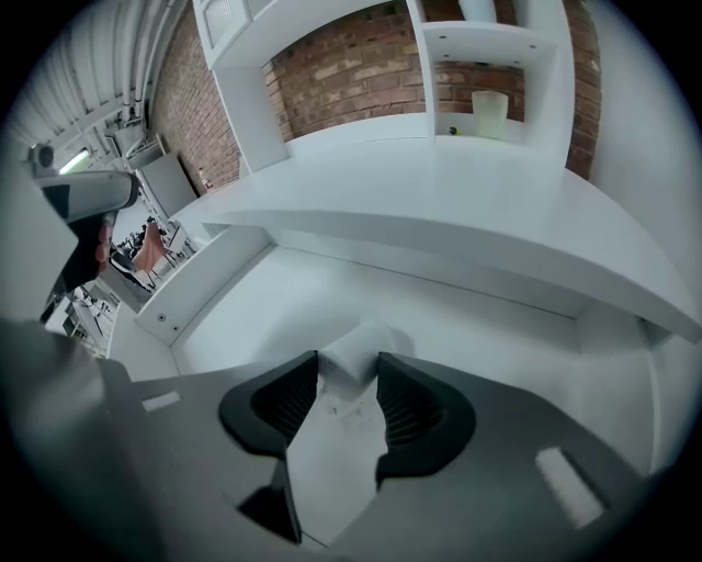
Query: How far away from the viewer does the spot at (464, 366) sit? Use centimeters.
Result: 11.8 centimeters.
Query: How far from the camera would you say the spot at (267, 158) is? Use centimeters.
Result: 63.2 centimeters.
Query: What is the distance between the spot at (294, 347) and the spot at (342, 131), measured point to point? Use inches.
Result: 28.9 inches.
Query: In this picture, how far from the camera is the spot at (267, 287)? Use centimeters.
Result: 24.5 centimeters.
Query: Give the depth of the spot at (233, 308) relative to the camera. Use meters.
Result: 0.225 meters.
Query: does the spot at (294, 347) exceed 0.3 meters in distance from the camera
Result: No.
